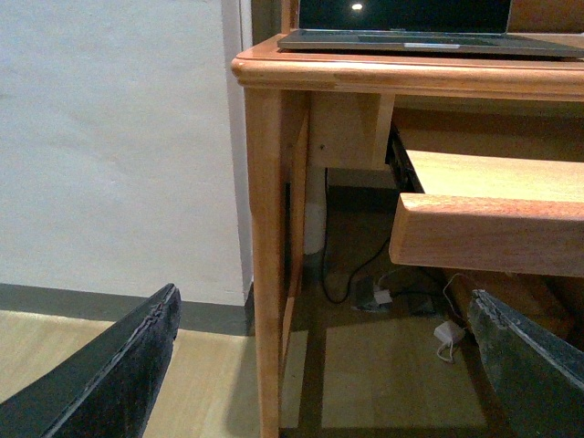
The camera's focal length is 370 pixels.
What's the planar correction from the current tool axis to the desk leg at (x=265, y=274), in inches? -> 1.7in to the left, then 9.0in down
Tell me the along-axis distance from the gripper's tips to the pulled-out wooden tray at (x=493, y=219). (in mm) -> 121mm
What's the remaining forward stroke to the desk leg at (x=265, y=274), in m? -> 0.307m
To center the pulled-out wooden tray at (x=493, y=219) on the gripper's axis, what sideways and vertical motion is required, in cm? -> 11.8cm to the right, then 4.2cm down
